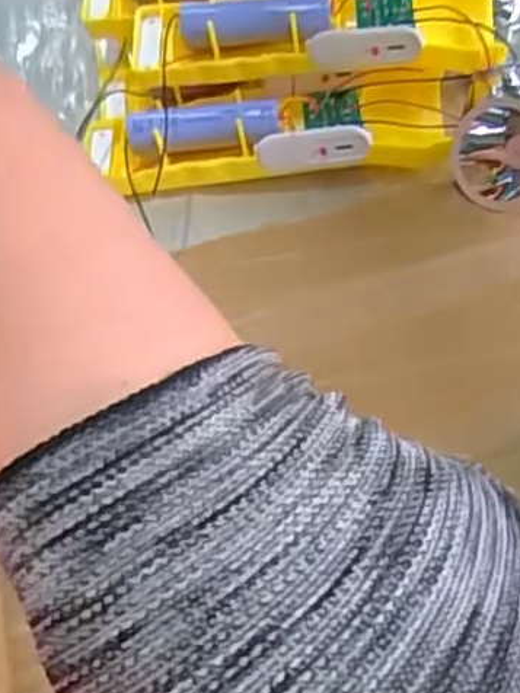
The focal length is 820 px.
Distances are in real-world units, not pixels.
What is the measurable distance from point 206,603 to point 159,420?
3.2 cm

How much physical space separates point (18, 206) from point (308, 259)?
0.17 m

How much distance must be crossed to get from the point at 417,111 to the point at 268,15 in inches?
2.97

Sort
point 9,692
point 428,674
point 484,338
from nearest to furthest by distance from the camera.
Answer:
point 428,674, point 9,692, point 484,338

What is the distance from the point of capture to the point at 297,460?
0.14 m

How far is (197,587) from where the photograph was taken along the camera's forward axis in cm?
12.1

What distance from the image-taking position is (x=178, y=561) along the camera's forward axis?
0.405 feet

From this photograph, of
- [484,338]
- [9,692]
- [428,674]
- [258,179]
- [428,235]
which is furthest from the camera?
[258,179]

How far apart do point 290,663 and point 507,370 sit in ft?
0.64

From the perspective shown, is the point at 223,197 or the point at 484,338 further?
the point at 223,197

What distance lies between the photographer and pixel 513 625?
0.12 m

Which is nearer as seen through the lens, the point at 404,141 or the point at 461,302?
the point at 461,302

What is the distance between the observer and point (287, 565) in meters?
0.12

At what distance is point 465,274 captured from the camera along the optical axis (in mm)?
320

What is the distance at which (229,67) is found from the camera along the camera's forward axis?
1.201 ft

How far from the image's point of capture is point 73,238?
0.611ft

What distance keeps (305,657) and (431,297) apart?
21.6 cm

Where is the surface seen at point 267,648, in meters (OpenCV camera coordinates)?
(0.001, 0.044, 0.117)

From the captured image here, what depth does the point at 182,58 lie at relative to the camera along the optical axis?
0.37 metres

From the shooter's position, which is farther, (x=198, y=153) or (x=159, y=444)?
(x=198, y=153)

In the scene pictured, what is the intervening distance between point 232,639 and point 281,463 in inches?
1.18

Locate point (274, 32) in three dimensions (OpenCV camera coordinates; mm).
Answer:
(8, -136, 367)

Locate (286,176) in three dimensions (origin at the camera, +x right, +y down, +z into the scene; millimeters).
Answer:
(13, -75, 369)
